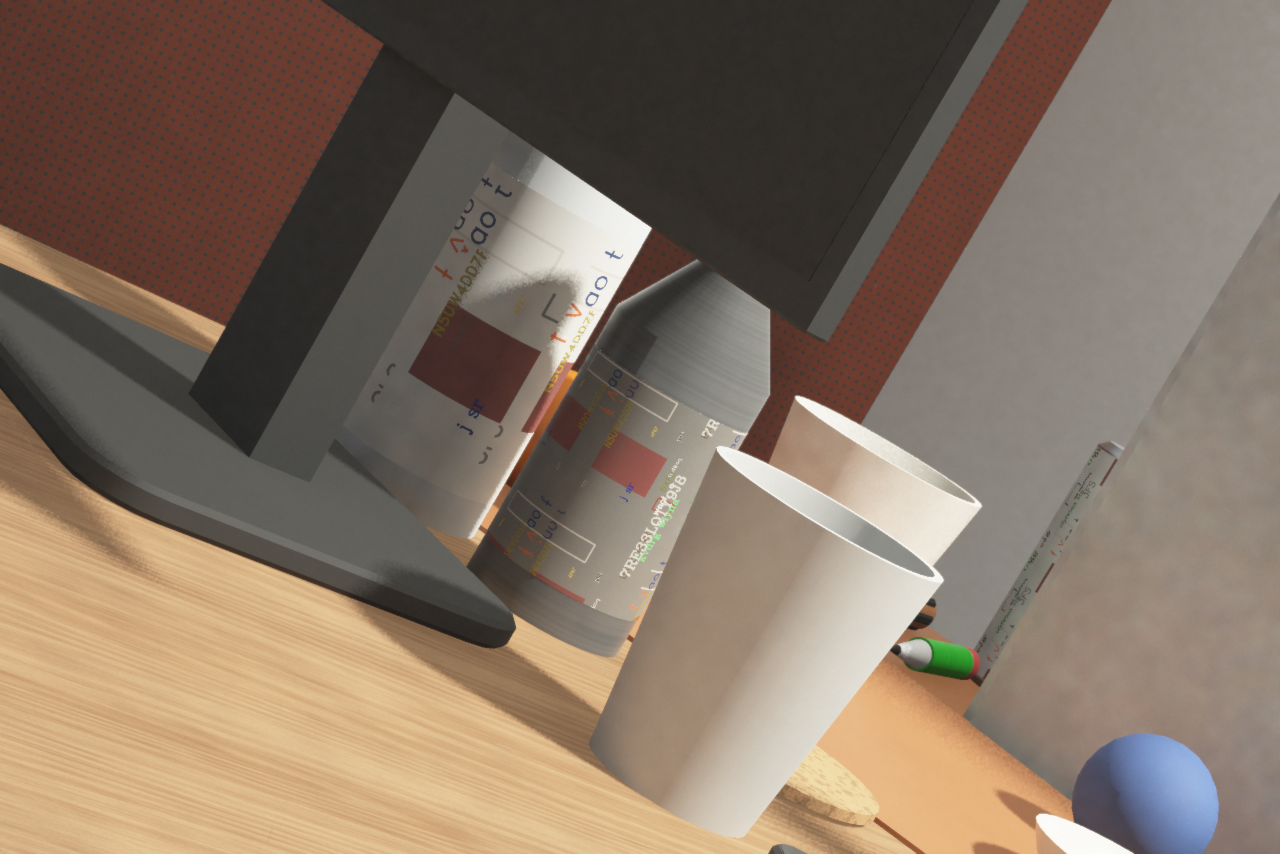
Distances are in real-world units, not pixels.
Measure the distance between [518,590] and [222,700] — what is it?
0.284 metres

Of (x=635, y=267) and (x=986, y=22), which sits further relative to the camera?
(x=635, y=267)

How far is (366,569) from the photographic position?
0.880 metres

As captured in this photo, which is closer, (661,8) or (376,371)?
(661,8)

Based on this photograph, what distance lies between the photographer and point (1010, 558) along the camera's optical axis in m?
2.462

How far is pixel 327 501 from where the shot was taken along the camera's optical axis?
941 mm

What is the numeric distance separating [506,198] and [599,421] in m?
0.100

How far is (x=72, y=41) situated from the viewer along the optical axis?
3831 millimetres

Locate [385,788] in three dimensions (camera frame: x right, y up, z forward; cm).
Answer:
(-6.3, -9.0, 71.5)

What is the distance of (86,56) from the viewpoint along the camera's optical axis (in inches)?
151.26

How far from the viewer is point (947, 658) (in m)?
1.343

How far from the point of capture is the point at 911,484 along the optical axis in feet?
3.875

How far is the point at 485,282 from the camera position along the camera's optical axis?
1031 millimetres

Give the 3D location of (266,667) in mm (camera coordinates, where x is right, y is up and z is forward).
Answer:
(-98, -63, 758)

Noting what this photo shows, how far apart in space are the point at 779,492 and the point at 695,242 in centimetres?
13.2

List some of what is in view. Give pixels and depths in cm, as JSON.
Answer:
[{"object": "marker", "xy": [938, 658], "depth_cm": 133.3}, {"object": "ball", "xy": [1147, 796], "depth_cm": 110.5}]

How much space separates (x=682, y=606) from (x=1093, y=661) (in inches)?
17.51

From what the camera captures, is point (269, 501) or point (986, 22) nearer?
point (986, 22)
